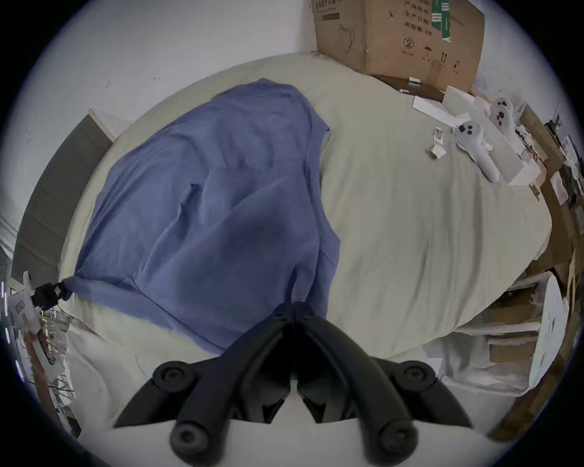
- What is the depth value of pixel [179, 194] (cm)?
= 20.5
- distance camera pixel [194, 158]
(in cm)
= 22.8
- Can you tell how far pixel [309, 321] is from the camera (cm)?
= 8.1
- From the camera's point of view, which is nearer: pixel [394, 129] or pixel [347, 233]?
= pixel [347, 233]
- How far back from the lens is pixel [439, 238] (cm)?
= 13.3
